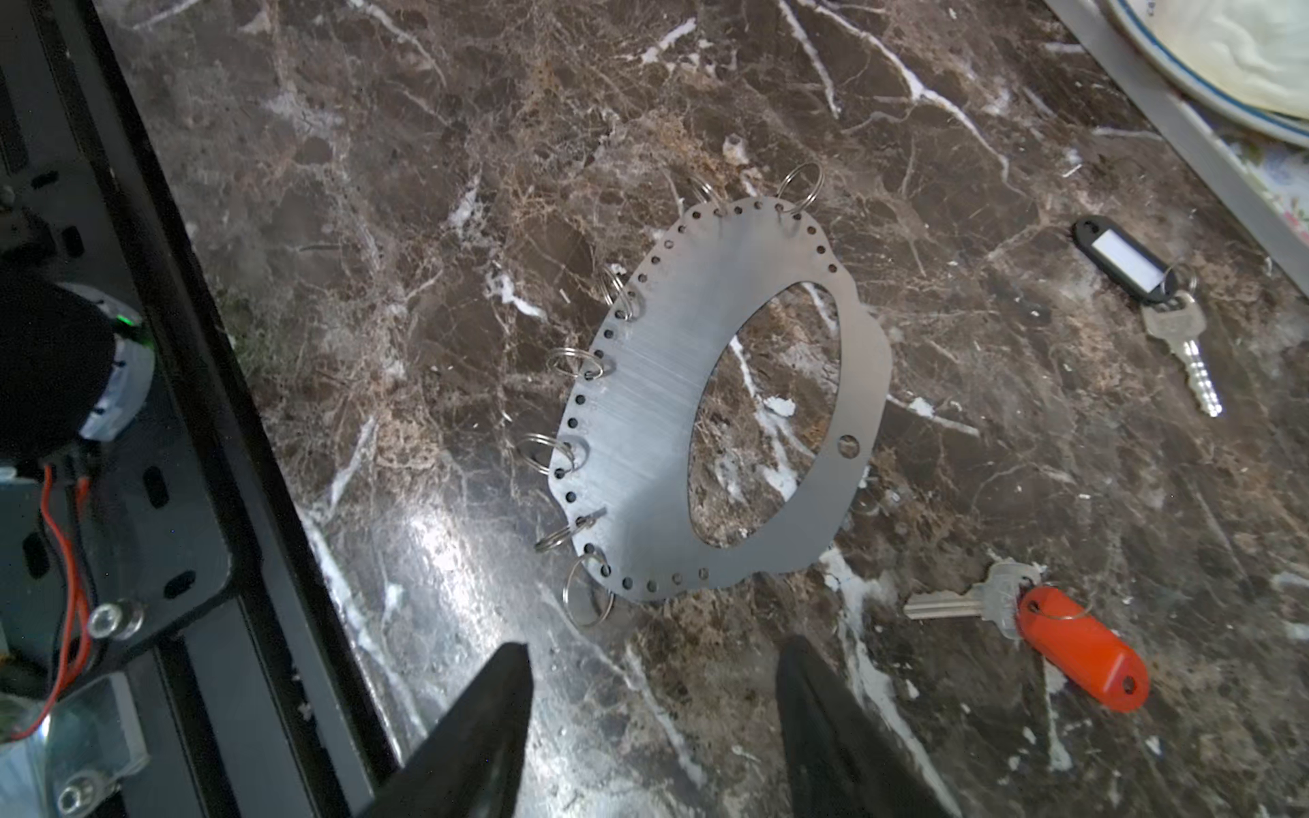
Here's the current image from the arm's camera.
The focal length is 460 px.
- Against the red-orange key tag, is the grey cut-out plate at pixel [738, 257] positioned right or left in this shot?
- left
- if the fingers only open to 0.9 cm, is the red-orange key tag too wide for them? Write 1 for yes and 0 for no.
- 1
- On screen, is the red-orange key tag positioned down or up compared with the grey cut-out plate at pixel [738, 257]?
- down
